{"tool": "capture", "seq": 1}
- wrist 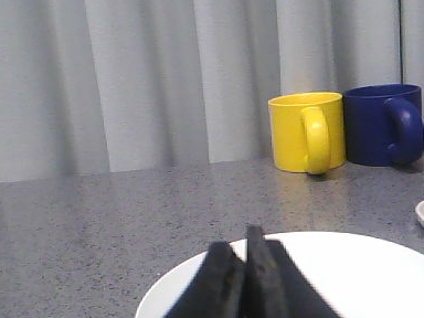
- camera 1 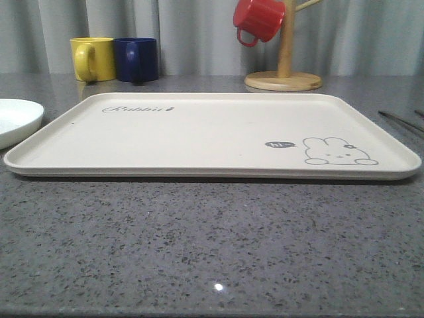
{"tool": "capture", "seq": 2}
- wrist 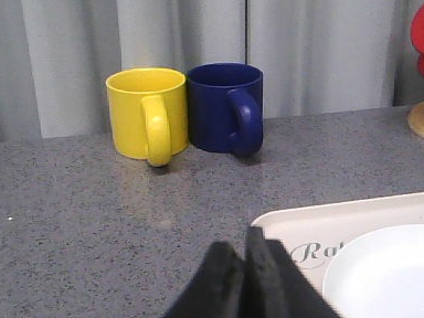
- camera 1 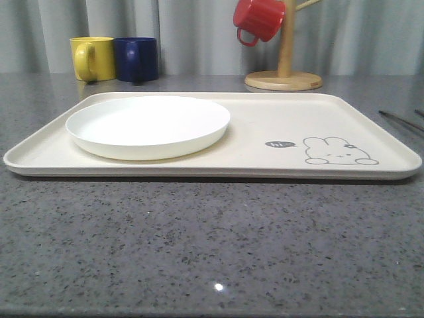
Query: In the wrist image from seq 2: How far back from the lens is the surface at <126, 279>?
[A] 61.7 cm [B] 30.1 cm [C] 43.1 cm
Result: C
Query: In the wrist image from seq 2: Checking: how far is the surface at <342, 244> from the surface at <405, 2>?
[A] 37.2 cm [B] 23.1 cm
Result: A
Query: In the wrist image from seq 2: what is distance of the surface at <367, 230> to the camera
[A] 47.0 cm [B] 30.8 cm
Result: A
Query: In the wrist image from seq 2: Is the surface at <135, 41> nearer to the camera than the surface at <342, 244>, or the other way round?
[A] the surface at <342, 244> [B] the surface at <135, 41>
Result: A
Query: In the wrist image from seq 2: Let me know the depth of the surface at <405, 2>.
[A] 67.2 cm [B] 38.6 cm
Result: A
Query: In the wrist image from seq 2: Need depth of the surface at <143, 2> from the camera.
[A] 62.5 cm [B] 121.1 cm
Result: A
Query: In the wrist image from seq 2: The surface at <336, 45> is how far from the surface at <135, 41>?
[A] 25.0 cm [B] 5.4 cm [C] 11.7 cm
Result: A
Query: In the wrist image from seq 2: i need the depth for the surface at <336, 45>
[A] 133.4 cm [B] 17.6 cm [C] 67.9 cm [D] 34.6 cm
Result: C
